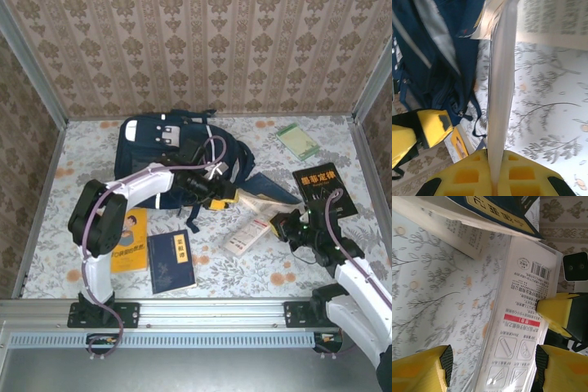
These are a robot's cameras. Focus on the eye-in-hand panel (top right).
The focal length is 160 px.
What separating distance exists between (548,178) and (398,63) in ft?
1.515

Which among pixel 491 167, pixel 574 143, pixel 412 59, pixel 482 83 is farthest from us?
pixel 412 59

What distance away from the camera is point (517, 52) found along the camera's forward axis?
0.669ft

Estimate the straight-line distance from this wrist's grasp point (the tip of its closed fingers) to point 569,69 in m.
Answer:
0.116

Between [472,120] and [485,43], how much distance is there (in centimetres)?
20.1

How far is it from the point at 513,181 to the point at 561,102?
135mm

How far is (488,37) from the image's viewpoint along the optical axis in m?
0.244

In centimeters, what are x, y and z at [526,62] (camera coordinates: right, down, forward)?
(4.5, -4.4, 19.8)

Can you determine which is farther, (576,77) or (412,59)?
(412,59)

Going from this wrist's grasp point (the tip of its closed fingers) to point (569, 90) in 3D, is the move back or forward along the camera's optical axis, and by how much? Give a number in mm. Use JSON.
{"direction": "forward", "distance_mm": 68}

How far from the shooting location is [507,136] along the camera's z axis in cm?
28.6

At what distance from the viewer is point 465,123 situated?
1.462 feet

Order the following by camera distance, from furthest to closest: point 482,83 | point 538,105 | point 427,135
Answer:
1. point 482,83
2. point 427,135
3. point 538,105

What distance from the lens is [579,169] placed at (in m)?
0.180

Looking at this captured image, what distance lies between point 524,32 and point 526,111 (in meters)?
0.104

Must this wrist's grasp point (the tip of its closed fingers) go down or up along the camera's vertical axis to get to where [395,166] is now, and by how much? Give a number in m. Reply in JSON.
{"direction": "down", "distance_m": 0.047}

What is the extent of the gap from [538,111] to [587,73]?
0.080 metres

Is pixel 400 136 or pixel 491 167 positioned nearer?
pixel 491 167

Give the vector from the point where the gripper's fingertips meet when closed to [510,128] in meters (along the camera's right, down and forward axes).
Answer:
(0.033, 0.015, 0.177)

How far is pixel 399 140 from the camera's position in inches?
6.20

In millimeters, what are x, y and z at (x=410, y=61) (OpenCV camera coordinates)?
(-173, -81, 347)

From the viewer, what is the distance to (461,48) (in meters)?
0.250

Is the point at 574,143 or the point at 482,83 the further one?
the point at 482,83

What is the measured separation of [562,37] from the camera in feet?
0.492

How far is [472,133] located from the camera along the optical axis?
1.391 feet

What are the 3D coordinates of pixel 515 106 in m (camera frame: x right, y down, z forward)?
(0.038, 0.013, 0.243)
